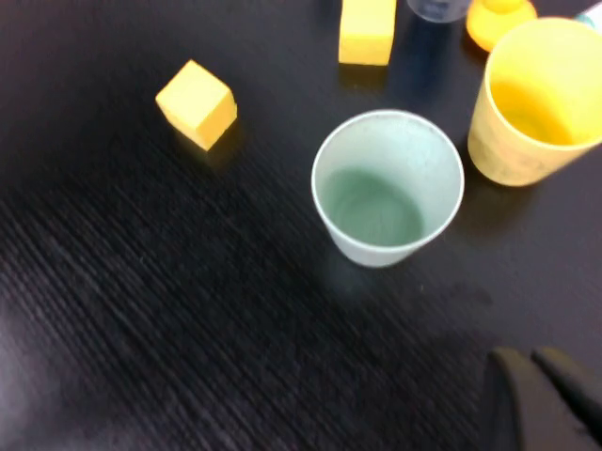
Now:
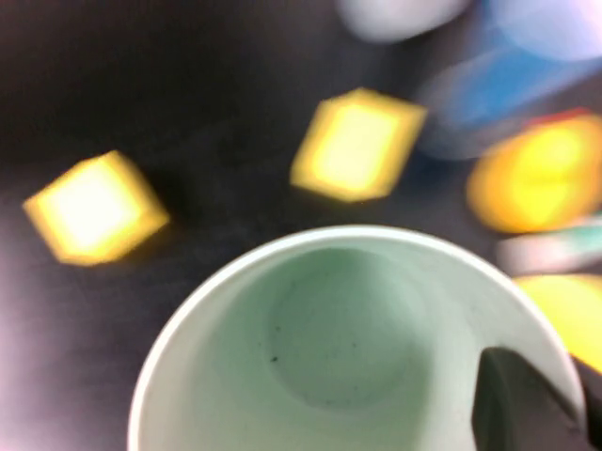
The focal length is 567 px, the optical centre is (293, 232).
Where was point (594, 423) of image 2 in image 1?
on the gripper
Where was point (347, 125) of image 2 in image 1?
[365, 22]
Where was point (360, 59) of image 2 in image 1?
out of view
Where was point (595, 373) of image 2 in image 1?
on the gripper
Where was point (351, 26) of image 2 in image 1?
out of view
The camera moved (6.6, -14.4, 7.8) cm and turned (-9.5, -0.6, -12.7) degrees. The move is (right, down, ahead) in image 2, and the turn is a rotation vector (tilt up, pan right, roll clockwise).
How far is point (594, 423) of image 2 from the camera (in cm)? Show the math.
In image 1: it moves with the camera, so can't triangulate
Depth by eye ≈ 9.1 cm
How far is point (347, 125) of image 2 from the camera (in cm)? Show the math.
In image 1: (365, 22)
Lens distortion: small
With the camera's turn undone = (365, 22) rotated by (9.5, 0.6, 12.7) degrees = (436, -69)
Disparity in y = -69 - 125 = -194 px
Pixels from centre = -69 - 232 = -301 px
Depth = (focal length · move down - pixels from centre · move ahead) / disparity = (567 · (-14.4) - (-301) · 7.8) / (-194) = (-8164.8 - (-2347.8)) / (-194) = -5817 / (-194) = 30.0 cm
